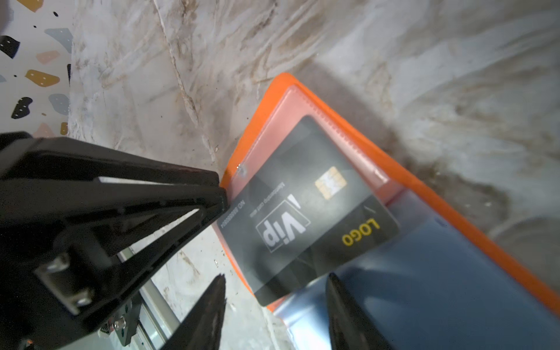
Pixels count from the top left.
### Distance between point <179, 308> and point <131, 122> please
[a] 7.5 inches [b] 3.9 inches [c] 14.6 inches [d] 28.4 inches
[a]

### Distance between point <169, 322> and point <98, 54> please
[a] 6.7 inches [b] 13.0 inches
[b]

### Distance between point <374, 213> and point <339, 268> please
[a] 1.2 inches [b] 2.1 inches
[a]

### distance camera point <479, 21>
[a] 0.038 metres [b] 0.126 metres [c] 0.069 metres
[c]

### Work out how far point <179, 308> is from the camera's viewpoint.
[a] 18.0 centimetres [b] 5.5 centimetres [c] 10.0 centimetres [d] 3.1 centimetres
[a]

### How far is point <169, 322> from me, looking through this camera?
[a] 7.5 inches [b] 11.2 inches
[a]

